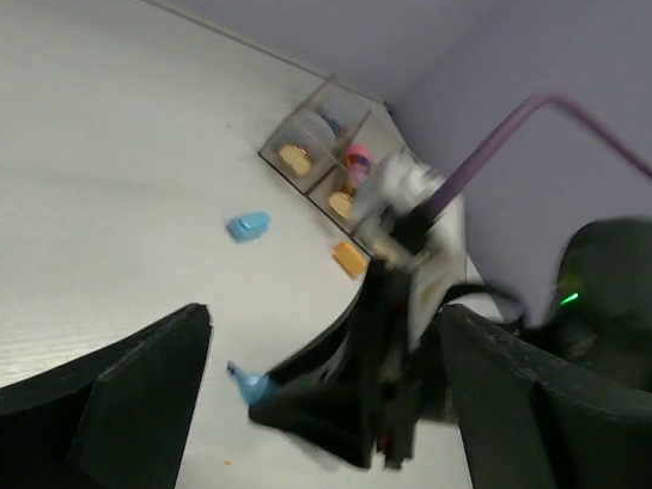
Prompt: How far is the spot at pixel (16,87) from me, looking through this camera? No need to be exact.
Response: 0.40 m.

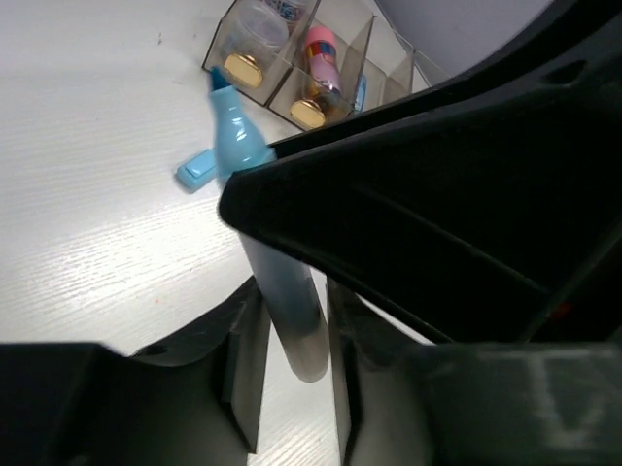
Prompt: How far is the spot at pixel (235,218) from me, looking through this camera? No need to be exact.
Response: 0.10 m.

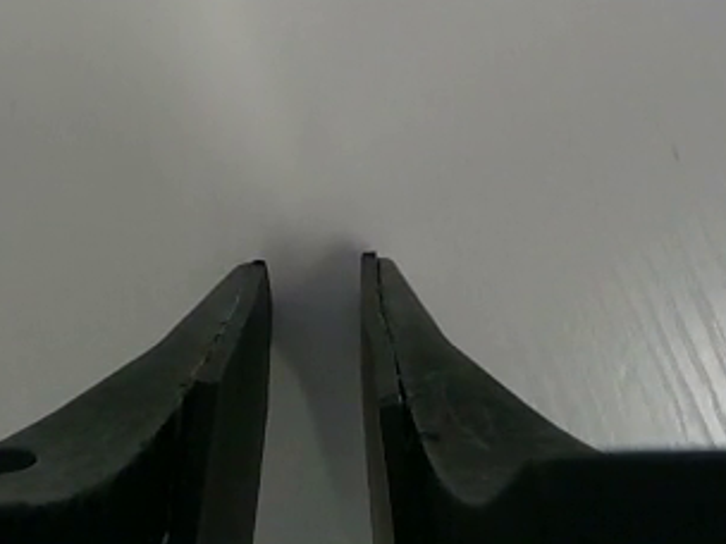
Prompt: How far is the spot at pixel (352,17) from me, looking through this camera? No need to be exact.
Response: 0.15 m.

